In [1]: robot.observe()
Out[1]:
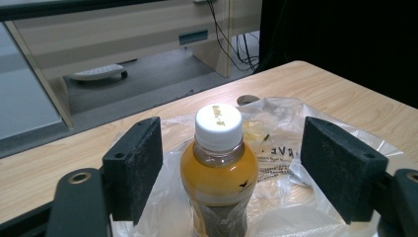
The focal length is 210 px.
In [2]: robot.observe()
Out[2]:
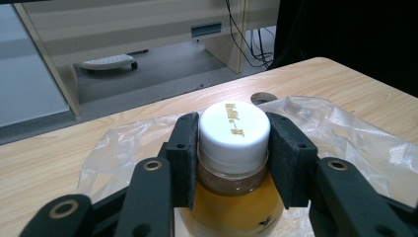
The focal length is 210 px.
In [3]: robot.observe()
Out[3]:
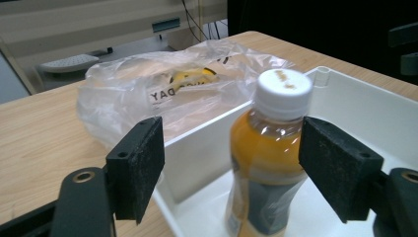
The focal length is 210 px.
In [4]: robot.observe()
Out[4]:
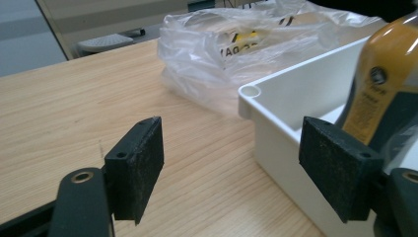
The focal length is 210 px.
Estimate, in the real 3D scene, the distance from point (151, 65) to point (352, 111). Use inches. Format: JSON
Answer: {"value_in": 13}
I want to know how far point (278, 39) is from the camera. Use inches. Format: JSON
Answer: {"value_in": 9}
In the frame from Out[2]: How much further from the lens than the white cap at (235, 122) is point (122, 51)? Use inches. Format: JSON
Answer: {"value_in": 46}
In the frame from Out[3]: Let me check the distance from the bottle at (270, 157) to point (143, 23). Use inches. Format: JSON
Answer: {"value_in": 60}
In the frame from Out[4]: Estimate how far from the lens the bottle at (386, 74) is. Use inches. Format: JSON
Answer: {"value_in": 5}
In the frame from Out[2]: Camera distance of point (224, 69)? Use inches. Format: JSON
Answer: {"value_in": 70}
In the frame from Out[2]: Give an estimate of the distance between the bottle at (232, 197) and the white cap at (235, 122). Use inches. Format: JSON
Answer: {"value_in": 1}
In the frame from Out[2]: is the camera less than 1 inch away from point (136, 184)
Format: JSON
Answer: {"value": false}
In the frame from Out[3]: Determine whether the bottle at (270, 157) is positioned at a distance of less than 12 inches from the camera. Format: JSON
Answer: {"value": true}
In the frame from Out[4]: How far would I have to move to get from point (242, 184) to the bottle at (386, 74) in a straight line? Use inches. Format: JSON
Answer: {"value_in": 6}
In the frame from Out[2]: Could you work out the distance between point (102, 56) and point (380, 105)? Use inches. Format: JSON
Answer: {"value_in": 50}
